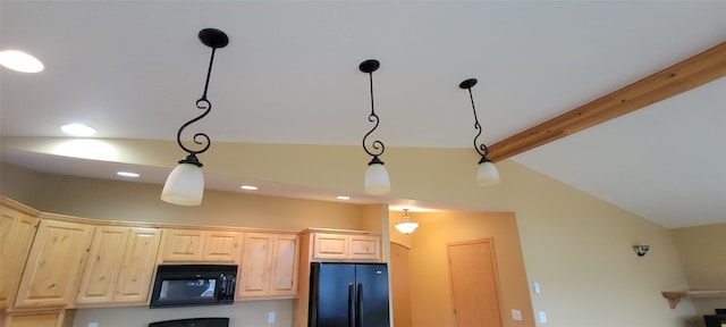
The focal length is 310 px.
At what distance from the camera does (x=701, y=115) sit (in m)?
3.02

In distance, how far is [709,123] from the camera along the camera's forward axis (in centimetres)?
309

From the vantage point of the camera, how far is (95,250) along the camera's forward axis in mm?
2842

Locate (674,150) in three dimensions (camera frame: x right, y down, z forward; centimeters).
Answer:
(355, -15, 354)

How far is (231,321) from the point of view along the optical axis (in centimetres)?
343

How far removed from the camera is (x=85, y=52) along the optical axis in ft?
4.72

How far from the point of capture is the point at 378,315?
3.45 meters

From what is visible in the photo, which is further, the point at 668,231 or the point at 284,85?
the point at 668,231

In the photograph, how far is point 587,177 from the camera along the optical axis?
175 inches

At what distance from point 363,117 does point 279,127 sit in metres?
0.70

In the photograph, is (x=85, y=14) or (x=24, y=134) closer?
(x=85, y=14)

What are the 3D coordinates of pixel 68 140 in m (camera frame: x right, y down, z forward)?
(-2.15, -0.17, 2.28)

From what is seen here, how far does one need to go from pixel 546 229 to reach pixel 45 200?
18.7ft

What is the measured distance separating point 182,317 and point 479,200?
3611mm

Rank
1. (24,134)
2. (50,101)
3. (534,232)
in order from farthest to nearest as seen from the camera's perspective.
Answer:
(534,232)
(24,134)
(50,101)

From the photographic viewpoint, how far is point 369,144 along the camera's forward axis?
3330 mm

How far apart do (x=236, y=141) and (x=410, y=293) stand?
470 centimetres

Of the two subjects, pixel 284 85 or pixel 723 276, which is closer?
pixel 284 85

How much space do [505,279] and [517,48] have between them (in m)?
3.31

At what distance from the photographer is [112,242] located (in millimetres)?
2922

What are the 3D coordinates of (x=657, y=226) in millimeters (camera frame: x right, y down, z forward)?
(5201, 1112, 5496)

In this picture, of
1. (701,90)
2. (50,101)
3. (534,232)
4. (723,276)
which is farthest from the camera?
(723,276)

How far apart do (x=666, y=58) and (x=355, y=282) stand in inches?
134
